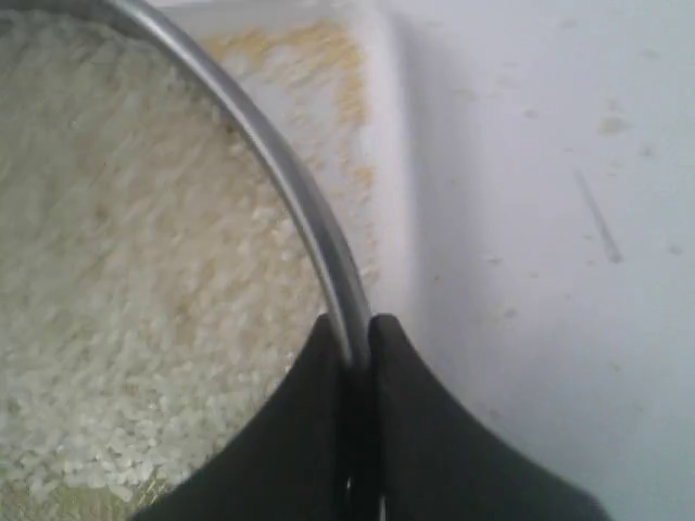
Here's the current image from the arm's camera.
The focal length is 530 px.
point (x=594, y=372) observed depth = 19.0 cm
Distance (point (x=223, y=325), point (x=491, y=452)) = 9.2 cm
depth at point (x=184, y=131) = 14.8 cm
